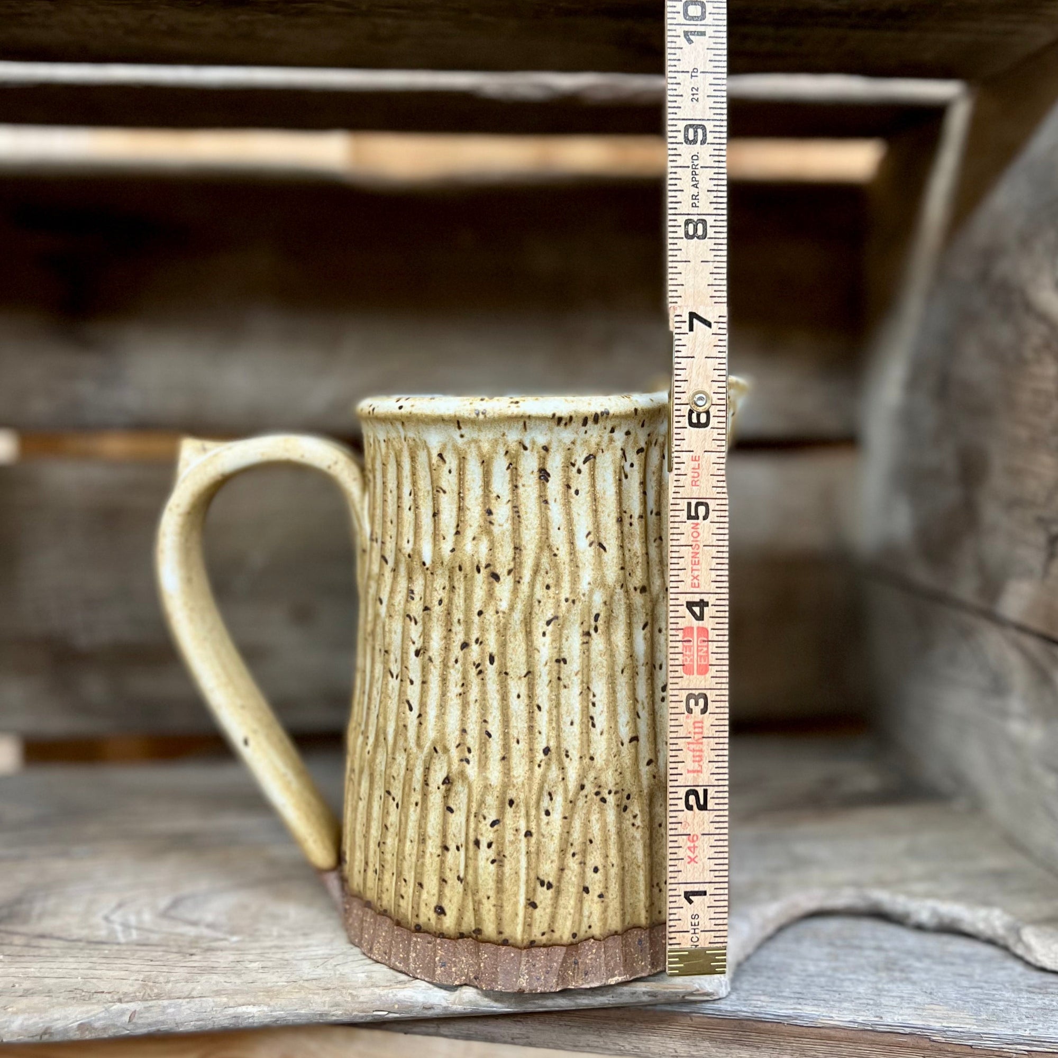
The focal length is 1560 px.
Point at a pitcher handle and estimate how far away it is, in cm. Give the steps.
Pixel: (216, 640)
Opposite edges: (222, 443), (317, 868)
Size in the image = sqrt((317 - 222)**2 + (868 - 443)**2) = 435 px
True size ~ 12.8 cm
Distance from the camera = focal length * true size / size in the image = 1560 * 12.8 / 435 = 45.9 cm
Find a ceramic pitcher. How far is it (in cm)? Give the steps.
Pixel: (475, 681)
Opposite edges: (432, 398), (521, 990)
Size in the image = sqrt((521 - 432)**2 + (990 - 398)**2) = 599 px
True size ~ 16.1 cm
Distance from the camera = focal length * true size / size in the image = 1560 * 16.1 / 599 = 41.9 cm
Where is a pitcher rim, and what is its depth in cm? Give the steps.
Pixel: (508, 406)
Opposite edges: (355, 408), (666, 404)
Size in the image = sqrt((666 - 355)**2 + (408 - 404)**2) = 311 px
True size ~ 8.1 cm
Distance from the camera = focal length * true size / size in the image = 1560 * 8.1 / 311 = 40.6 cm
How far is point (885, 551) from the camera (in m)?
0.610
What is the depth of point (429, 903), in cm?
42.4
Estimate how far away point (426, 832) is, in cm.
42.2
